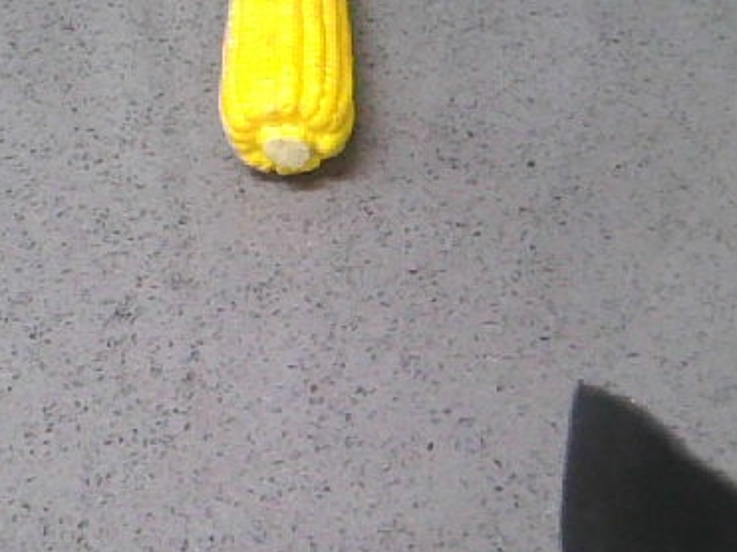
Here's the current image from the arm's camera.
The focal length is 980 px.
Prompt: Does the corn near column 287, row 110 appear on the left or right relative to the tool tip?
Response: Right, I think.

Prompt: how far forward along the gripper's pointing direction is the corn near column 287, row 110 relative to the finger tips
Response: The corn near column 287, row 110: 24.4 cm.

